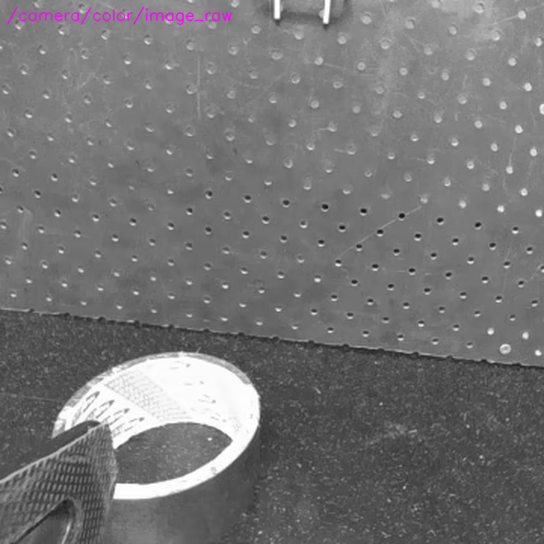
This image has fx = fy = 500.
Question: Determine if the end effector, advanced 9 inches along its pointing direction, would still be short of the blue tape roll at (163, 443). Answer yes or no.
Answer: no

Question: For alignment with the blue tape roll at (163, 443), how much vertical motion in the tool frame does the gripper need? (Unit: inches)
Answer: 5.5 inches down

